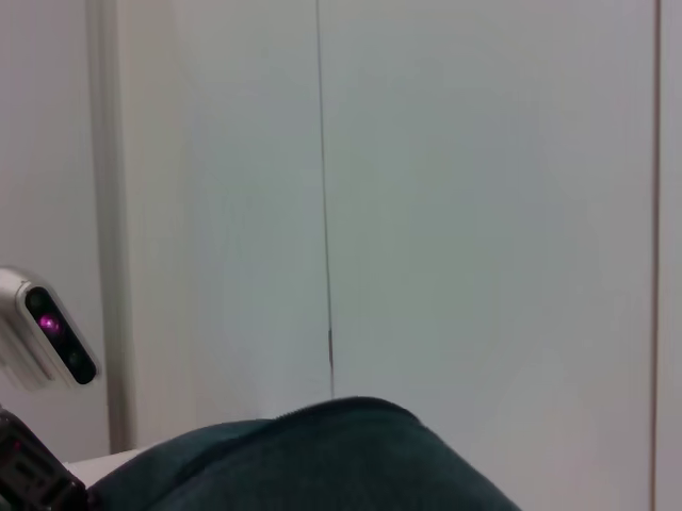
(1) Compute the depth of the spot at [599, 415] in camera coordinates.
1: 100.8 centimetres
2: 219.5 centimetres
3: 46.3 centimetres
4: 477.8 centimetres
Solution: 3
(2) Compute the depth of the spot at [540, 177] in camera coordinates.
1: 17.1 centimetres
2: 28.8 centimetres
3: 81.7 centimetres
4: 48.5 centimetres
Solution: 4
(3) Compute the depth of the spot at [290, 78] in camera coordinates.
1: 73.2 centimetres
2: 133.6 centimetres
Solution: 1
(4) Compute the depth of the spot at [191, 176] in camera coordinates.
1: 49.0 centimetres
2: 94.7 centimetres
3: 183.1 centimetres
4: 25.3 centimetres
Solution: 2
